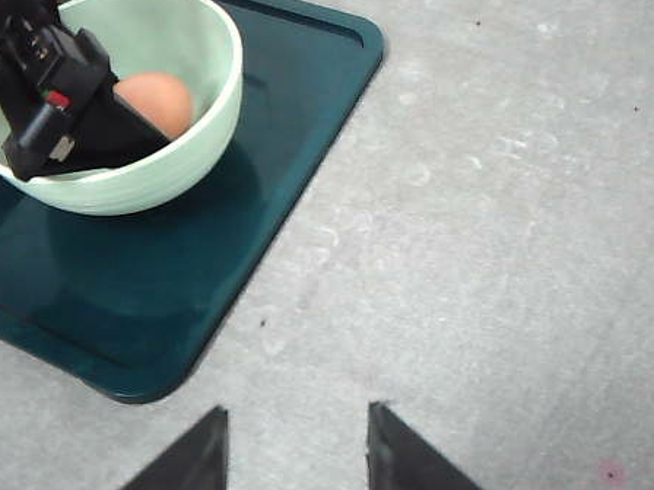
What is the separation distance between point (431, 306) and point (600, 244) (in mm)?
90

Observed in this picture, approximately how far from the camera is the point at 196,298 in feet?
1.016

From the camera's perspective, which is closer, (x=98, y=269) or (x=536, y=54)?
(x=98, y=269)

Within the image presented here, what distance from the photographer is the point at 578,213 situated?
338 millimetres

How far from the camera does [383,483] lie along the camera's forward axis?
0.340ft

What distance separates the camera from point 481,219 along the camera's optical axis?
0.338m

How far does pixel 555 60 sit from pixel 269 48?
0.169 m

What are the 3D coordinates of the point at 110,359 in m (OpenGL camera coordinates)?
(-0.098, -0.052, -0.293)

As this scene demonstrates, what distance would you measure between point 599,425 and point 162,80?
0.254m

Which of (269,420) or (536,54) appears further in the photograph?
(536,54)

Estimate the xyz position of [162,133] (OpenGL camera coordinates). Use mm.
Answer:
(-75, 51, -299)

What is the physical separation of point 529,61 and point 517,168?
0.269 feet

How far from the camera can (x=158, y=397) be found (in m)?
0.285

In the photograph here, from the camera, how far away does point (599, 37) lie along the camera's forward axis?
16.09 inches

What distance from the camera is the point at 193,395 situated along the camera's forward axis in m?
0.288

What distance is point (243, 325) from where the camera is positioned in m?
0.306

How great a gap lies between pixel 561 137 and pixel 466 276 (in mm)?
105

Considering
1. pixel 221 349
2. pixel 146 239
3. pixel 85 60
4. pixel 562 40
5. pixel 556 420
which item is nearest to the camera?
pixel 85 60

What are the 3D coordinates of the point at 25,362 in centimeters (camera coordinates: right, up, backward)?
(-13.9, -5.4, -29.7)

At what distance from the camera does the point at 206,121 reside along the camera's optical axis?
0.282m

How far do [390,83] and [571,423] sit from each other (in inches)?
8.38

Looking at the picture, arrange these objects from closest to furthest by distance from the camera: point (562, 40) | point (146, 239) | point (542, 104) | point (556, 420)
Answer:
1. point (556, 420)
2. point (146, 239)
3. point (542, 104)
4. point (562, 40)

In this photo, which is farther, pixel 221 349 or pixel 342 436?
pixel 221 349
